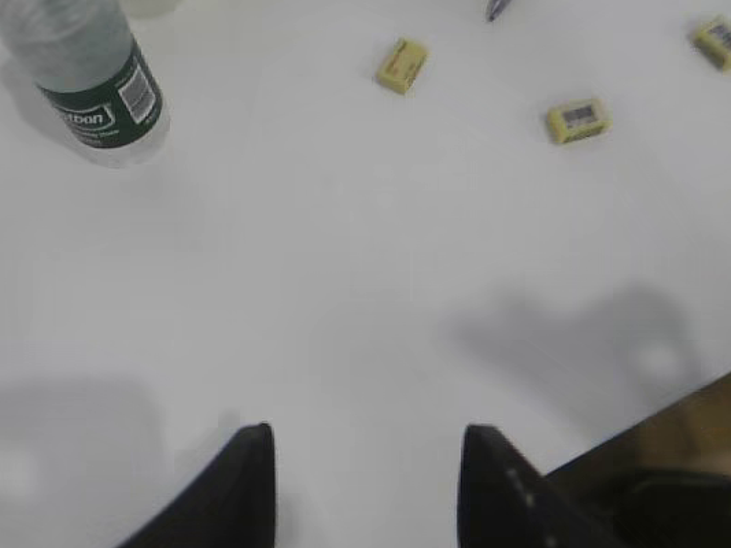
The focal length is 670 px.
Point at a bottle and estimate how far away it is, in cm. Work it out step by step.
Position in the image: (70, 37)
Opposite edges: (40, 87), (135, 40)
Size in pixels = √((135 − 40)² + (87 − 40)²) = 106 px
Real size ≈ 5.4 cm
Depth = focal length × real size ÷ size in pixels = 670 × 5.4 ÷ 106 = 34.1 cm
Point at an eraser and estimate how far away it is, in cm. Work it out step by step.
Position in the image: (399, 70)
Opposite edges: (389, 88), (414, 43)
Size in pixels = √((414 − 389)² + (88 − 43)²) = 51 px
Real size ≈ 3.4 cm
Depth = focal length × real size ÷ size in pixels = 670 × 3.4 ÷ 51 = 44.7 cm
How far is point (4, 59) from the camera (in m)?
0.450
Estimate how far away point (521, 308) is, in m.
0.377
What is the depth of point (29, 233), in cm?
40.3
